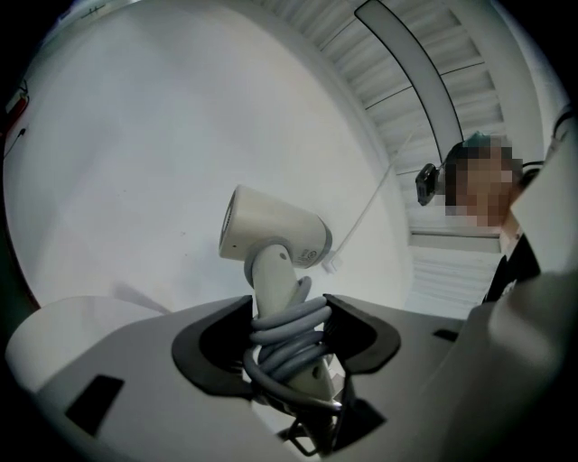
(1) Camera-to-pixel x=265, y=132 range?
Solution: 51.2 centimeters
(2) Find the real distance, not the image one, between pixel x=293, y=164 and pixel x=186, y=130.
Solution: 46.0 centimeters
(3) Which is the far one, pixel x=293, y=164 or pixel x=389, y=195?
Solution: Pixel x=389, y=195
(4) Note to self: check how much farther pixel x=389, y=180 is from the camera than pixel x=186, y=130.
Solution: 71.8 centimeters
(5) Pick the farther one: pixel x=202, y=232 or pixel x=371, y=293.
Solution: Pixel x=371, y=293
(6) Calculate the distance from pixel x=389, y=180 to pixel x=202, y=232.
Solution: 150.8 centimeters
(7) How much distance lies between pixel x=389, y=195 and pixel x=371, y=293, point to point?
Solution: 87.9 centimeters
